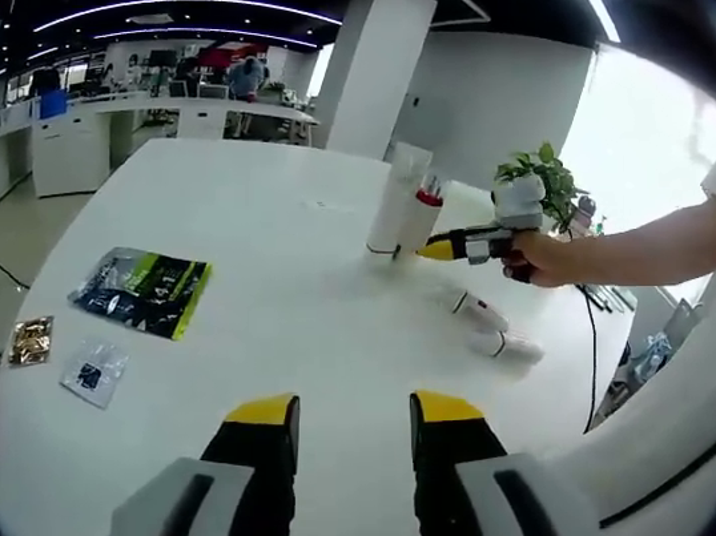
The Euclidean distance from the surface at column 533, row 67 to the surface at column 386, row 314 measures 3.060 metres.
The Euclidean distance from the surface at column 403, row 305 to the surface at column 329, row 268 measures 0.113 metres.
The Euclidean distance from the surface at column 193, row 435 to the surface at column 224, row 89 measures 3.597 metres.
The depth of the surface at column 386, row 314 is 0.341 metres.
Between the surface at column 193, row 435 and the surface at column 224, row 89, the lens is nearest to the surface at column 193, row 435.
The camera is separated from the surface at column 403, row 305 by 0.368 metres.
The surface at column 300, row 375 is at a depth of 0.234 metres.
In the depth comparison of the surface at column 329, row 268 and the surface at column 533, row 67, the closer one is the surface at column 329, row 268.
